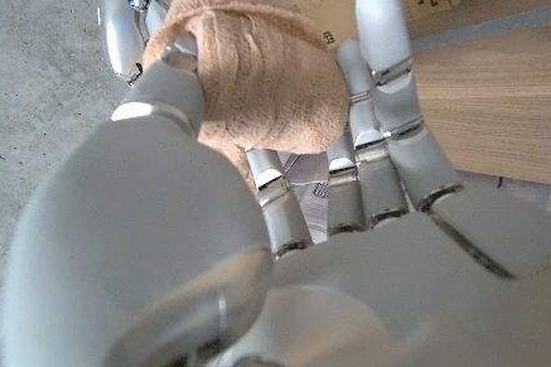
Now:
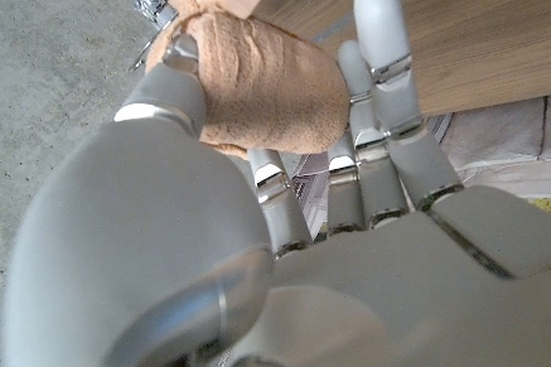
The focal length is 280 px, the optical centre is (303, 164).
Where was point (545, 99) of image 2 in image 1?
[500, 177]
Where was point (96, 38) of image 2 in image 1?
[93, 29]
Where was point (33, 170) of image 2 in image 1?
[26, 155]
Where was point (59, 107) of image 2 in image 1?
[54, 97]
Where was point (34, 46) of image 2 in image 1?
[31, 34]
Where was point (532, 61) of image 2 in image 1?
[490, 147]
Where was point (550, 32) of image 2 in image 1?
[506, 130]
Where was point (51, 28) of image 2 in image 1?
[48, 17]
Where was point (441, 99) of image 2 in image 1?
hidden
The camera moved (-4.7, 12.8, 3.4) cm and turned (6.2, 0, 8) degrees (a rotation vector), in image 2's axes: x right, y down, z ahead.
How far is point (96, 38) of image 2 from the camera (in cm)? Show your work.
Same point in image 1: (93, 29)
Lens distortion: small, but non-square pixels can throw off triangulation
Depth ≈ 68.7 cm
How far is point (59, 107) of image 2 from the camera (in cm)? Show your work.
Same point in image 1: (54, 97)
Lens distortion: small
With the camera's turn undone = (54, 97) rotated by (-6.2, 0, -8) degrees = (53, 163)
Parallax in y = 163 − 107 = 56 px
Pixels from centre = 163 − 164 = -1 px
Depth = (focal length × move down − pixels from centre × move ahead) ÷ parallax = (280 × 12.8 − (-1) × 3.4) ÷ 56 = (3584 − (-3.4)) ÷ 56 = 3587.4 ÷ 56 = 64.1 cm
